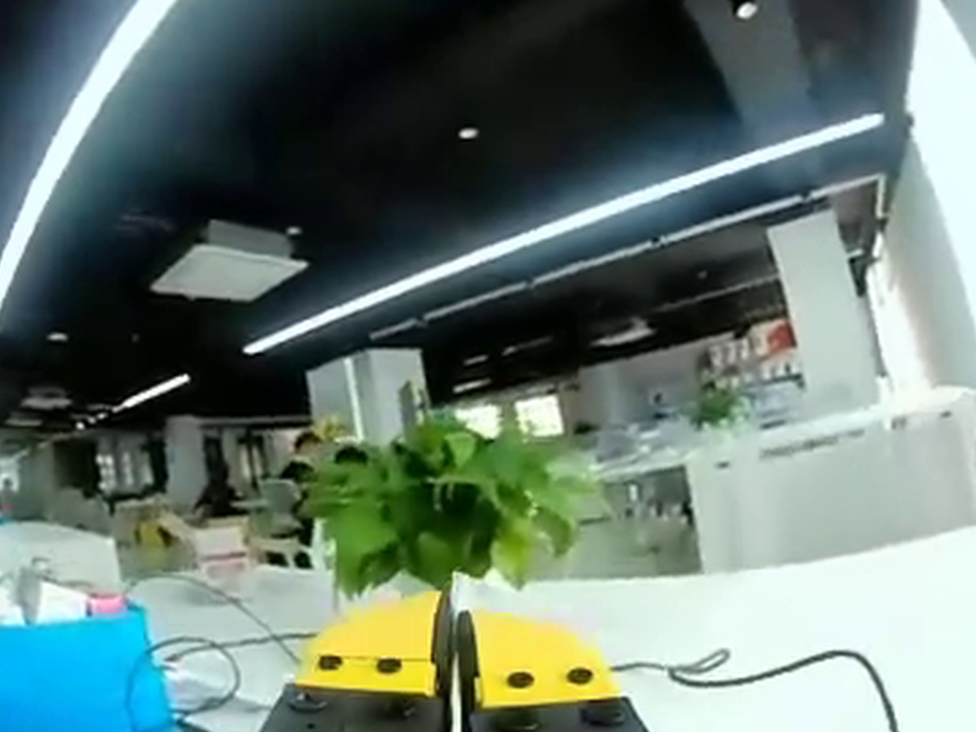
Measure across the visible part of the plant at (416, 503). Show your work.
Actual span ≈ 32.9 cm
Edges: (304, 507), (578, 498)
Apparent span = √((578 − 304)² + (507 − 498)²) = 274 px
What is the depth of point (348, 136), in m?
2.965
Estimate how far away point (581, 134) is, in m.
3.202
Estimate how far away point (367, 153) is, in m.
3.131
